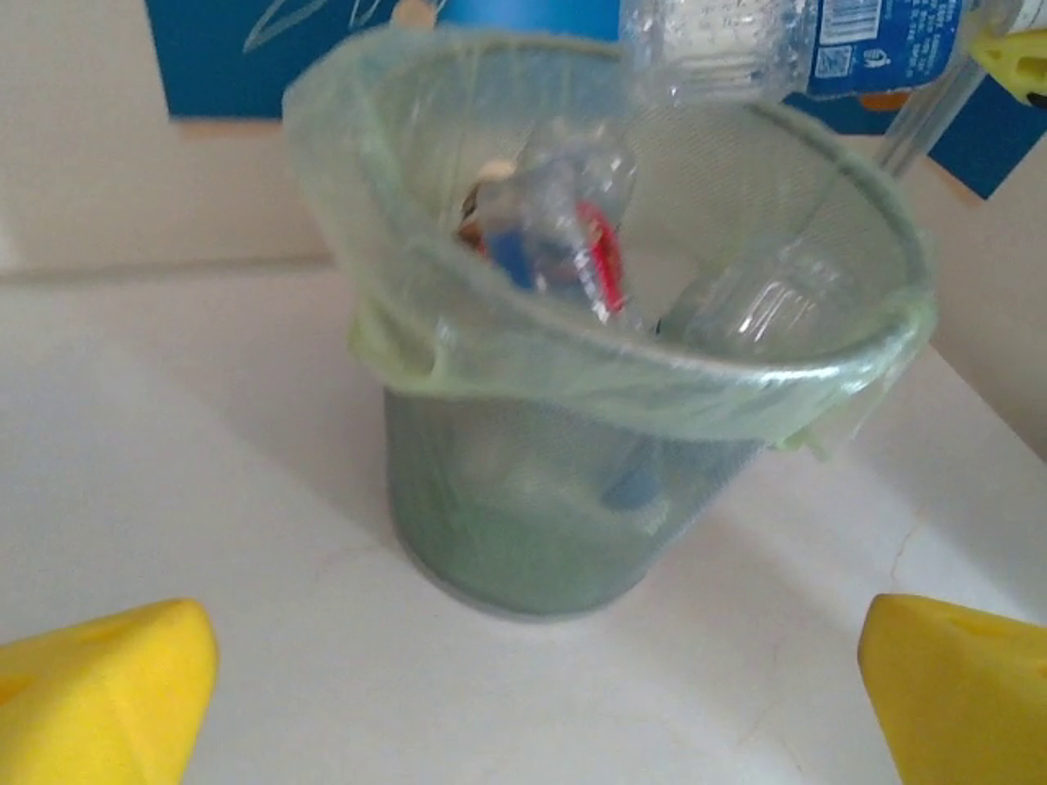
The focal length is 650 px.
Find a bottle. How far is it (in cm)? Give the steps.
Pixel: (696, 49)
Edges: (627, 52), (952, 52)
Size in pixels = 952 − 627 = 325 px
True size ≈ 11.7 cm
Distance = focal length × true size ÷ size in pixels = 650 × 11.7 ÷ 325 = 23.4 cm
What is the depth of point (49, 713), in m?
0.064
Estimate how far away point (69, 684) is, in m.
0.068
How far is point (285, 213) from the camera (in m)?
0.598
